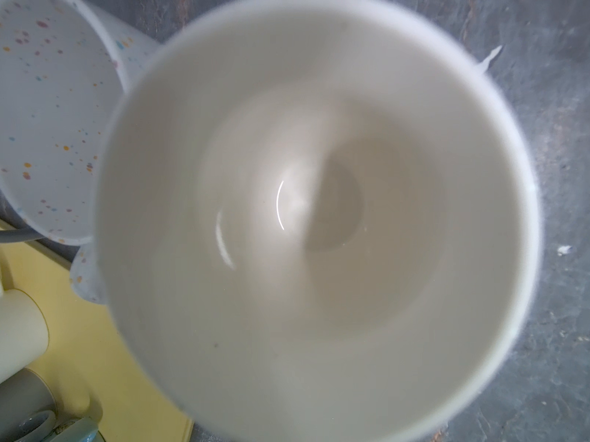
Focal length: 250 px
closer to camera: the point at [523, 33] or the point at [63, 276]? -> the point at [523, 33]
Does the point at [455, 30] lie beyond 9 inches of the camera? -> no
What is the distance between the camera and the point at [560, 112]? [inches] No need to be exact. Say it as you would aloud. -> five inches
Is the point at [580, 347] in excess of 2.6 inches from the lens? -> yes
